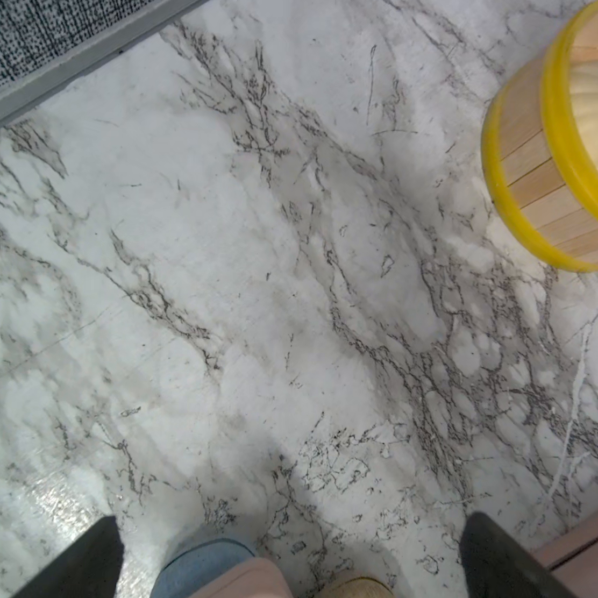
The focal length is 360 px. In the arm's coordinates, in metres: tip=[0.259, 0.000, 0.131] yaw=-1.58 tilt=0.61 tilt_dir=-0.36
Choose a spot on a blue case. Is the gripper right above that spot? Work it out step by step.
Blue case: at (199, 564)
Spot straight below the gripper: (233, 440)
Offset right in the picture ≈ -0.020 m
Offset up in the picture ≈ -0.051 m
Picture right, in the arm's axes = (cos(yaw), sin(yaw)) = (cos(-1.58), sin(-1.58)) = (-0.009, -1.000)
Picture up, in the arm's axes = (-sin(yaw), cos(yaw)) = (1.000, -0.009)
Move = offset right × picture right + offset up × picture up = -0.020 × (-0.009, -1.000) + (-0.051) × (1.000, -0.009) = (-0.051, 0.020) m
New position = tip + move = (0.259, 0.000) + (-0.051, 0.020) = (0.208, 0.020) m
Distance to move = √((-0.051)² + 0.020²) = 0.055 m
Lined up (within 0.02 m)? 0.055 ≥ 0.02, so no
